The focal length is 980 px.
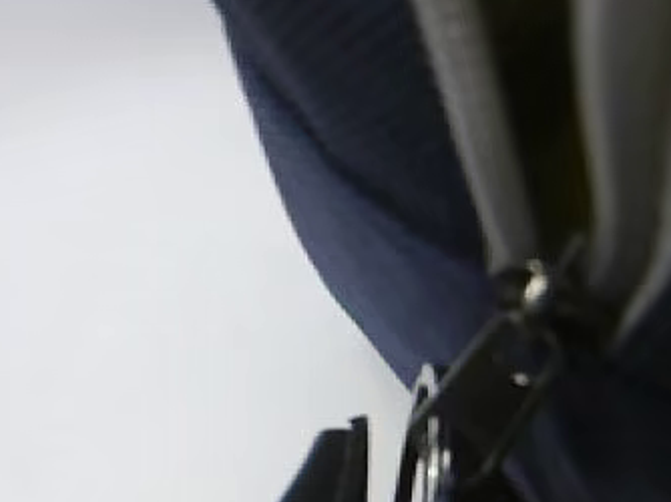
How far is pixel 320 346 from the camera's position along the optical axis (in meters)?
0.190

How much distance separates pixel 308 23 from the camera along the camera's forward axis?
2.79 inches

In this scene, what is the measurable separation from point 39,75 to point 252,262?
0.258ft

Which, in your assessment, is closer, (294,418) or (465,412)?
(465,412)

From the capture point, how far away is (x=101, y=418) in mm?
189

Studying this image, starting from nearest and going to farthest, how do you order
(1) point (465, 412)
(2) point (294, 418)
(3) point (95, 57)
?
1. (1) point (465, 412)
2. (2) point (294, 418)
3. (3) point (95, 57)

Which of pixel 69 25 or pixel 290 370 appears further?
pixel 69 25

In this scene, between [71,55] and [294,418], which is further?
[71,55]

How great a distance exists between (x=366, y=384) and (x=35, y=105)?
0.109 meters

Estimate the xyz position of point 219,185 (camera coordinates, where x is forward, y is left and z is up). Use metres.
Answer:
(0.215, 0.025, 0.014)

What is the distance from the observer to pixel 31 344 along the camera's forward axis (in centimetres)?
20.0

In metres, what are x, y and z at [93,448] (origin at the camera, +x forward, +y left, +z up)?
(0.186, 0.045, -0.037)

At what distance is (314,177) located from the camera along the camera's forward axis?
3.69 inches

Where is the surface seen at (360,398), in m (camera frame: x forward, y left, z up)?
(0.182, -0.005, -0.027)

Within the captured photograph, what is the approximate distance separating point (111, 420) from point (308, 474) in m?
0.096

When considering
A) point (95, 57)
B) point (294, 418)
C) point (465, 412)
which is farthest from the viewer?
point (95, 57)

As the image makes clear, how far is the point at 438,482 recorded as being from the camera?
0.099 m

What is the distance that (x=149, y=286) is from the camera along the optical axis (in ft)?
0.668

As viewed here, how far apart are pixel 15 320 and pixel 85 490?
0.137 feet

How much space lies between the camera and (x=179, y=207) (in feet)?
0.699

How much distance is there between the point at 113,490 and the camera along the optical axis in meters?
0.181

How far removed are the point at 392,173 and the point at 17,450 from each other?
5.21 inches
